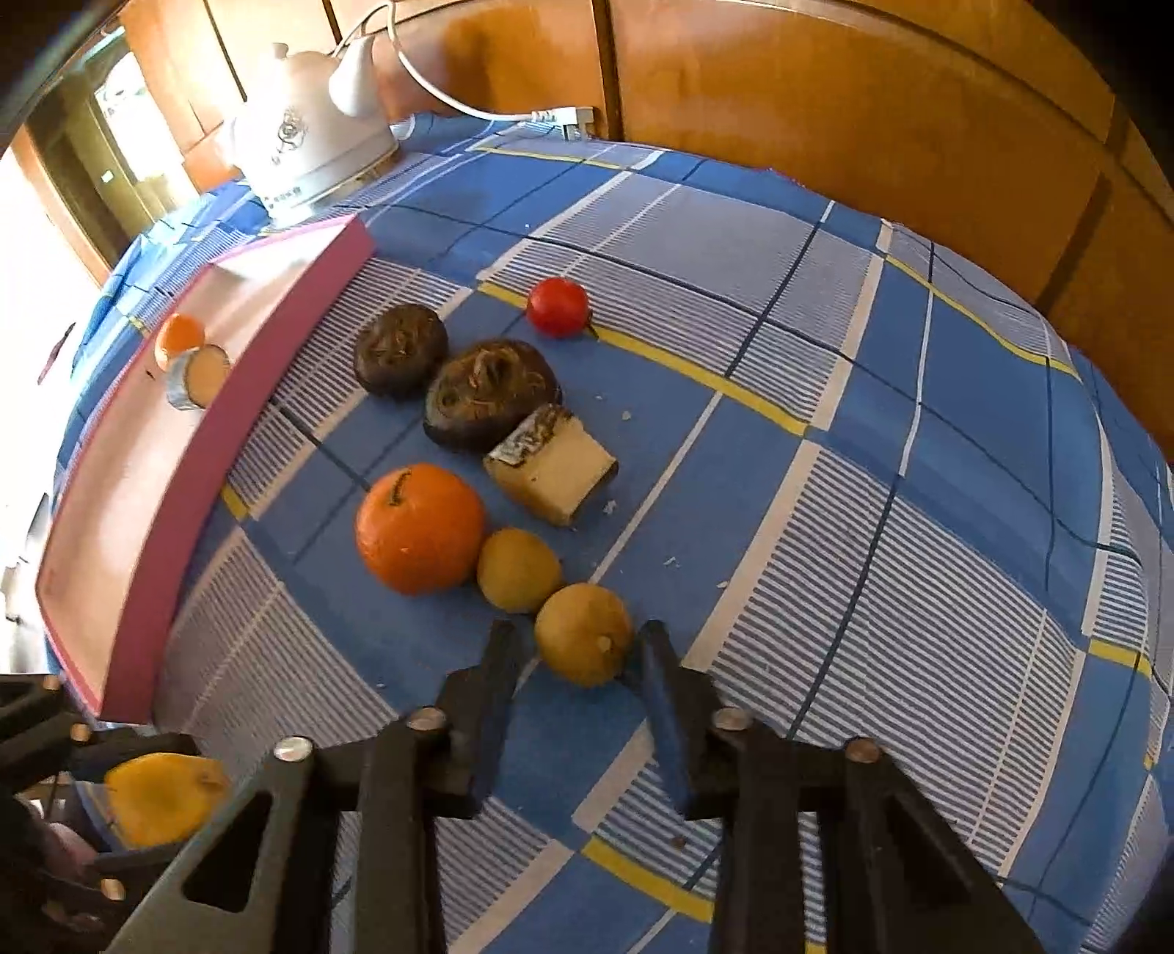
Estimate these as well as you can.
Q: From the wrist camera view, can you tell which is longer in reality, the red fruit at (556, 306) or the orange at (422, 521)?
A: orange
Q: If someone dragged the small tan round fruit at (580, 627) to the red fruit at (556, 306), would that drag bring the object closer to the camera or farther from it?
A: farther
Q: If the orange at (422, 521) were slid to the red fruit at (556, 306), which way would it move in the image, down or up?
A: up
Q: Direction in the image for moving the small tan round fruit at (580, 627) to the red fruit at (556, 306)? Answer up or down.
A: up
